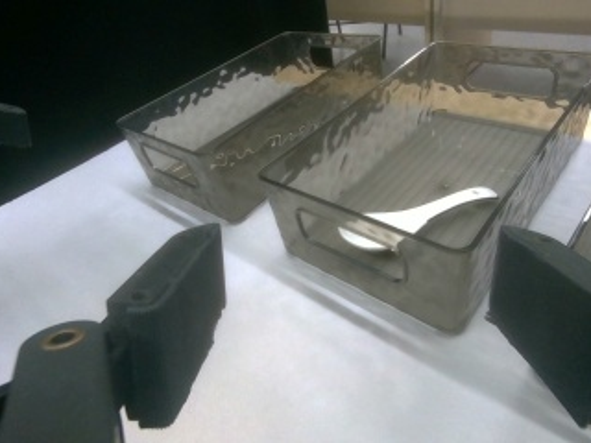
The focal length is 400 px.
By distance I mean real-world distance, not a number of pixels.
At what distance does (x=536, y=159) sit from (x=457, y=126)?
0.186 meters

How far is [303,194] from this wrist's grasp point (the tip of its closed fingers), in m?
0.141

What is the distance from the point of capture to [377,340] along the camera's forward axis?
0.819 ft

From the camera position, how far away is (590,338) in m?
0.062

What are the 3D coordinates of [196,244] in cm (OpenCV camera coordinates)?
(-1.9, 0.4, 7.7)

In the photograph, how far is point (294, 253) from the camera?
31.8 centimetres

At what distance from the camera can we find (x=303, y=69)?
0.551 metres

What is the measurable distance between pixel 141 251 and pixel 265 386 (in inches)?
7.34

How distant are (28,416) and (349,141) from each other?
32.4 centimetres

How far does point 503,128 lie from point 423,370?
0.276 metres

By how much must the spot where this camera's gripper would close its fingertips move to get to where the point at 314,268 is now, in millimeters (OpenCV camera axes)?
(-1, 29, 194)

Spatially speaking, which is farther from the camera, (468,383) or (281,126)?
(281,126)

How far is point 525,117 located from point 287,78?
12.28 inches

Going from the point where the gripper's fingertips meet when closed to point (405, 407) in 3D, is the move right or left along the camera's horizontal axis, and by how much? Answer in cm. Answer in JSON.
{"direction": "right", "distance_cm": 4.4}

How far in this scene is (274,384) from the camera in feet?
0.799

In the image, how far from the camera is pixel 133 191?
0.448 metres

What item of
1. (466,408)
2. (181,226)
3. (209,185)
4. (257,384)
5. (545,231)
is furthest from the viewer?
(181,226)

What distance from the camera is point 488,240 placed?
208 millimetres

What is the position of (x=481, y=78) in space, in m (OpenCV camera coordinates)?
(0.186, -0.143, 0.389)

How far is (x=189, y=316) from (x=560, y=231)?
29.8 centimetres

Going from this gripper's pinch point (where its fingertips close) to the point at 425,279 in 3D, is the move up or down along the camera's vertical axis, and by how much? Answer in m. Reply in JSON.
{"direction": "down", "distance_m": 0.026}

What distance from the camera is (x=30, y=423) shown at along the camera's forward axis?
0.042m

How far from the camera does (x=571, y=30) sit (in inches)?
27.52

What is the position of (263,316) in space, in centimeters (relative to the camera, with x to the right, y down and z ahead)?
(-2.2, 6.7, 28.4)

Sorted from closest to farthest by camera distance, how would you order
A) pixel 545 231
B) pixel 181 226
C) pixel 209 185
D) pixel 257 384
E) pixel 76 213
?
pixel 257 384, pixel 545 231, pixel 209 185, pixel 181 226, pixel 76 213

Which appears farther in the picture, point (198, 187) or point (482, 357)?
point (198, 187)
